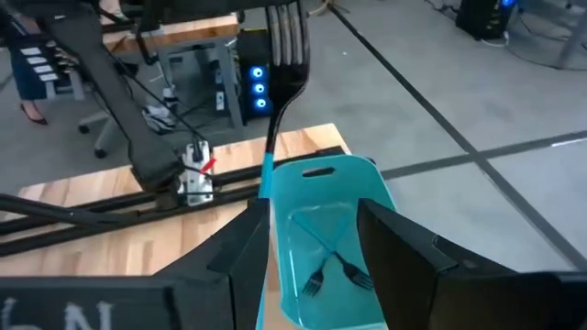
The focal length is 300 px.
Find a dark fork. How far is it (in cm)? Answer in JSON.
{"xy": [313, 287], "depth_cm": 47.9}
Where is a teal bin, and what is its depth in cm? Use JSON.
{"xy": [321, 184], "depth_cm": 55.9}
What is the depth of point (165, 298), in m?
0.035
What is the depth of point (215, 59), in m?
2.486
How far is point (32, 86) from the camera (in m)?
1.437
